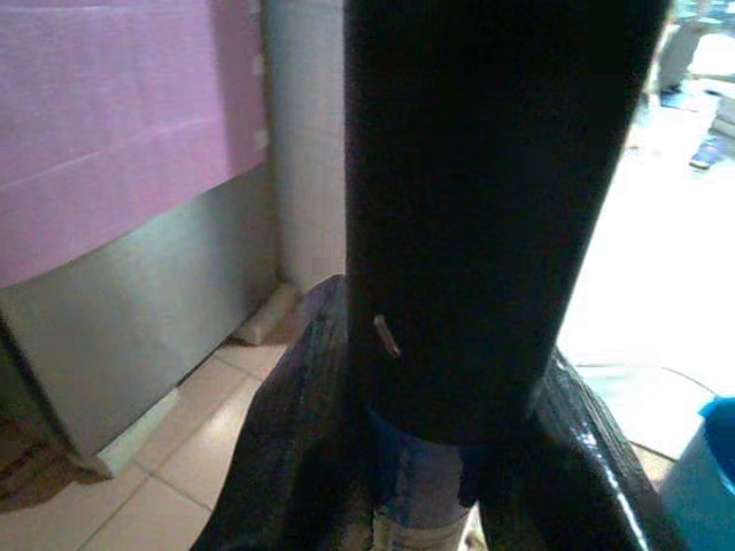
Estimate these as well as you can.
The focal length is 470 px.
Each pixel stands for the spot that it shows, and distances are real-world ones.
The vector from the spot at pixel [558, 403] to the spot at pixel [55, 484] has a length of 104.5 centimeters.
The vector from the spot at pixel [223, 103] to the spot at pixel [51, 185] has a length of 31.8 centimeters.
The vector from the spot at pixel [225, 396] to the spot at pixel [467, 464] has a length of 101.3 centimeters.
